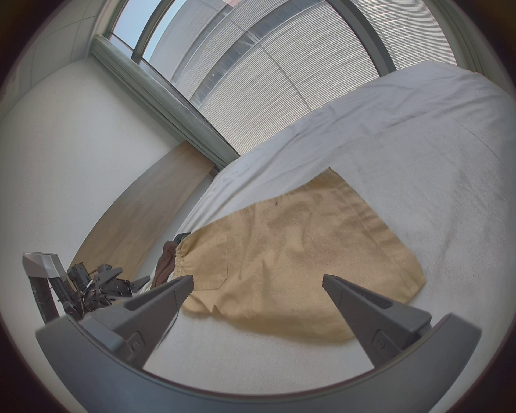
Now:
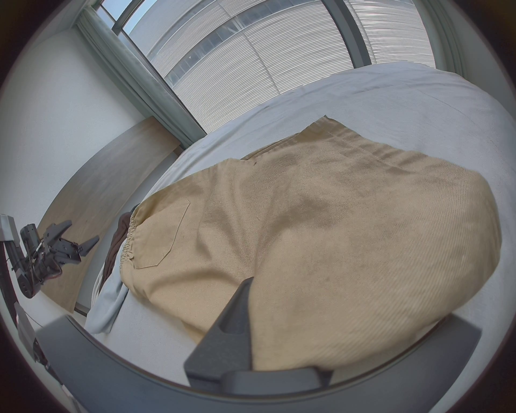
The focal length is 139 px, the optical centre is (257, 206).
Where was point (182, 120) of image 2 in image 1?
[214, 143]
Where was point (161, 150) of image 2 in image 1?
[197, 173]
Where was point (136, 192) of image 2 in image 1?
[176, 215]
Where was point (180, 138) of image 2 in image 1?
[214, 160]
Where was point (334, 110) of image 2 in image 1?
[371, 156]
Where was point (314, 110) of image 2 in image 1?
[350, 152]
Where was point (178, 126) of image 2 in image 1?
[211, 149]
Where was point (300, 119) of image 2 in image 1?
[336, 164]
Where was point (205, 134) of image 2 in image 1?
[236, 155]
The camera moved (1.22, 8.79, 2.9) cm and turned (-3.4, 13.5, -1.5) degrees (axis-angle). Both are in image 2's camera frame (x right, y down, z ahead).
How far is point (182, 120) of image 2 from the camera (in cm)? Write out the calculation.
Match in image 1: (214, 143)
Lens distortion: too large to triangulate
Depth ≈ 96.5 cm
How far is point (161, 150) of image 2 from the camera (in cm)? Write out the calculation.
Match in image 1: (197, 173)
Lens distortion: too large to triangulate
Depth ≈ 97.0 cm
